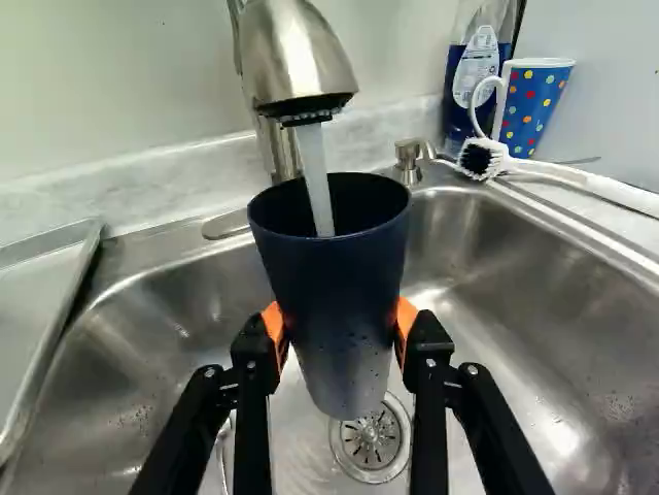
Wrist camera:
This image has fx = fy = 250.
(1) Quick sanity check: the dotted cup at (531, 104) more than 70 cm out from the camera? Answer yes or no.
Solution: no
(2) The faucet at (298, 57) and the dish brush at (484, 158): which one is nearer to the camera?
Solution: the faucet
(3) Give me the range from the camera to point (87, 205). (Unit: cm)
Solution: ~33.6 cm
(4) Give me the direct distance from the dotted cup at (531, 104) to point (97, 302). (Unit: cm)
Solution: ~59.7 cm
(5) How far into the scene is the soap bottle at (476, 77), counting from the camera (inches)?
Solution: ~14.8 in
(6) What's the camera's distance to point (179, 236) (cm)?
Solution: ~34.0 cm
